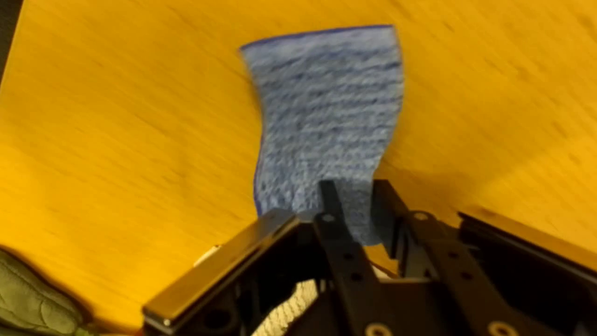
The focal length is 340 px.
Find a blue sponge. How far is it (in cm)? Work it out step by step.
Position in the image: (328, 80)
Endpoints: (261, 145), (392, 133)
Size in pixels = √((392 - 261)² + (145 - 133)²) = 132 px
Actual size ≈ 6.3 cm
Distance = focal length × actual size / size in pixels = 340 × 6.3 / 132 = 16.2 cm
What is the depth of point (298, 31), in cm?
15.7
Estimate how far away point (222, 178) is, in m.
0.193
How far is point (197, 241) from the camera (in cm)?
21.4
